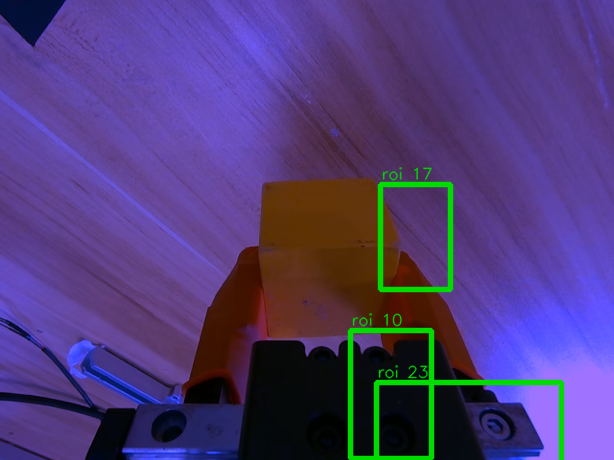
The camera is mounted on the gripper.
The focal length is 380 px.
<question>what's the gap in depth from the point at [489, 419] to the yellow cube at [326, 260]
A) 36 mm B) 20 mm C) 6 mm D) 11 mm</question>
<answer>A)</answer>
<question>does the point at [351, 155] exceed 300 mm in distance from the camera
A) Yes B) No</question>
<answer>B)</answer>
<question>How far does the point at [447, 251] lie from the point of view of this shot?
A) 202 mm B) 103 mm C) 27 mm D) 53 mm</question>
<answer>A)</answer>
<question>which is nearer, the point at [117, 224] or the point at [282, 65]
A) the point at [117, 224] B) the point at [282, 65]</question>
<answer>B)</answer>
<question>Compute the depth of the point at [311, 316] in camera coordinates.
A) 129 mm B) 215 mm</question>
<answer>A)</answer>
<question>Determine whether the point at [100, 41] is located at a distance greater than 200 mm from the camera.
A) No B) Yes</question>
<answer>A)</answer>
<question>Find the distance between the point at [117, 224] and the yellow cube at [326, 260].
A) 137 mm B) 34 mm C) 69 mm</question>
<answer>A)</answer>
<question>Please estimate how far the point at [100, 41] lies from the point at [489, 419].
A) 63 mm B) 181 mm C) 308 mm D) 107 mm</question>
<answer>B)</answer>
